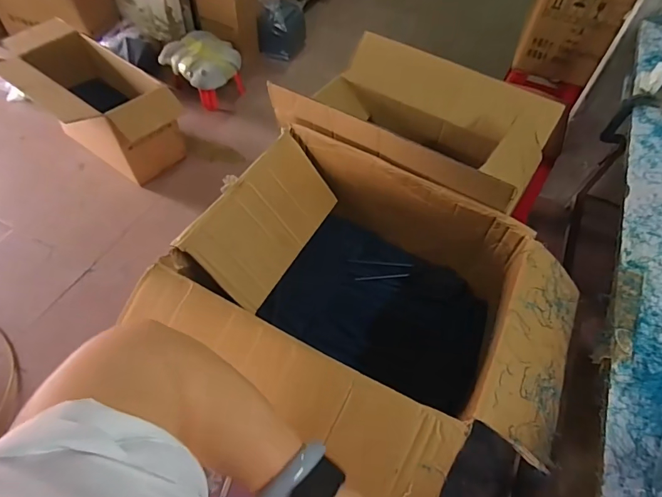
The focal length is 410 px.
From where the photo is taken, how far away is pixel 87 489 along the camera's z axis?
14.5 cm

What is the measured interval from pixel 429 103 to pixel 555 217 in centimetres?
102.3

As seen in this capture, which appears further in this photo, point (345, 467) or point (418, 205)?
point (418, 205)

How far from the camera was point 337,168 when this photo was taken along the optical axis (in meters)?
0.912

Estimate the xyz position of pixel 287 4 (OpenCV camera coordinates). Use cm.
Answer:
(-23.0, -128.8, 228.3)

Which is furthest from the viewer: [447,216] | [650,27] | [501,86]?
[650,27]

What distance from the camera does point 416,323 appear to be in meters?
0.869

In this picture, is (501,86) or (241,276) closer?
(241,276)

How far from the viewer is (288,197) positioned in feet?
2.868

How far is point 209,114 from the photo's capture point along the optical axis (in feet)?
6.905

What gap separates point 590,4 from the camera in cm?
140.5

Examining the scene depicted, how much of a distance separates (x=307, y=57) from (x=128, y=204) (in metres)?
1.266

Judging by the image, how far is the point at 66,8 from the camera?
6.564ft

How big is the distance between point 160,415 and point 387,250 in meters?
0.806

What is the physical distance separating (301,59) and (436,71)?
1488mm

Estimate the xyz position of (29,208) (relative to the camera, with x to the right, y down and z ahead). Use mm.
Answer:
(-1255, -162, 1759)

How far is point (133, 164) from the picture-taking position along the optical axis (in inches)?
69.57

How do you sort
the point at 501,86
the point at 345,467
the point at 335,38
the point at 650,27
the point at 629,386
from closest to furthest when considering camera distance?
1. the point at 345,467
2. the point at 629,386
3. the point at 501,86
4. the point at 650,27
5. the point at 335,38

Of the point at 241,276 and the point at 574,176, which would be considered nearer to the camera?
the point at 241,276

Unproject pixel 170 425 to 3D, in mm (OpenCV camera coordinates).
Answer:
(-99, 109, 249)

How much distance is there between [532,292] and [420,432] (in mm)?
306

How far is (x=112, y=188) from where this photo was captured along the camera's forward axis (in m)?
1.866

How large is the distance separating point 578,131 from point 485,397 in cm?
150.6
